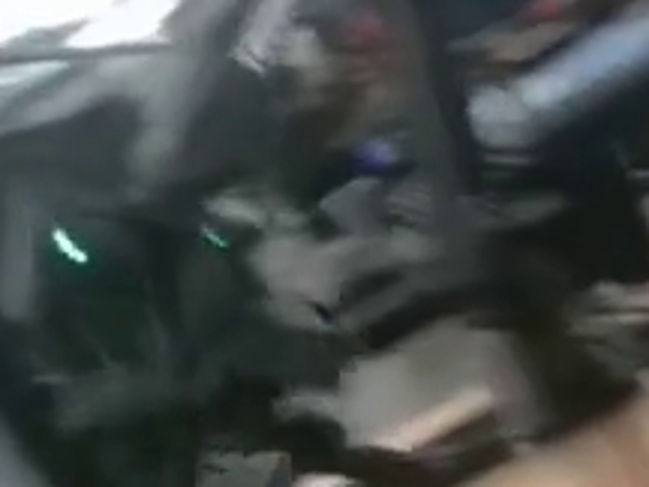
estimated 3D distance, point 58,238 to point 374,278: 25.7 in
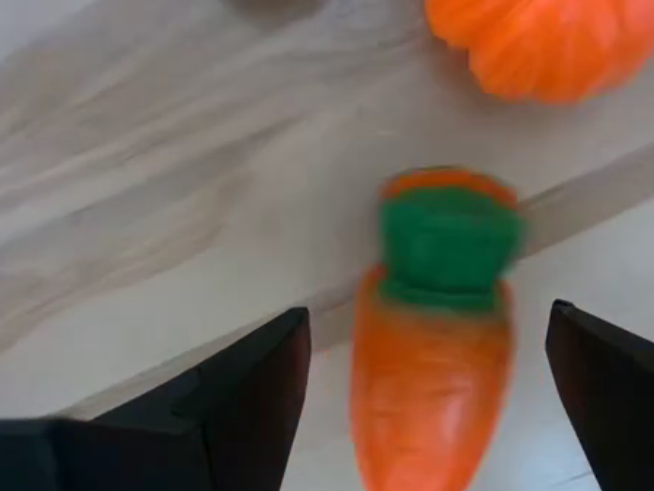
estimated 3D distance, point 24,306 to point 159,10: 3.6 in
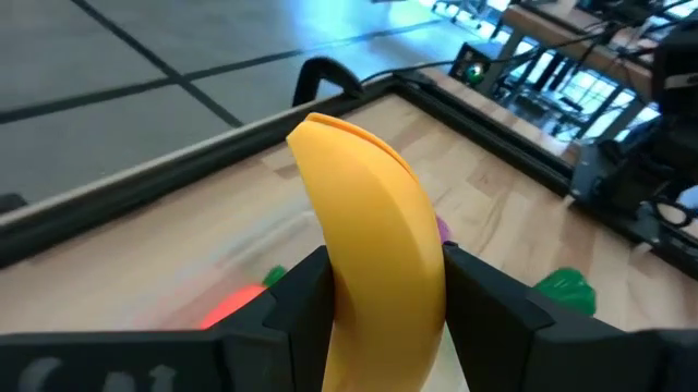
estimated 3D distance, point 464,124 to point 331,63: 8.7 in
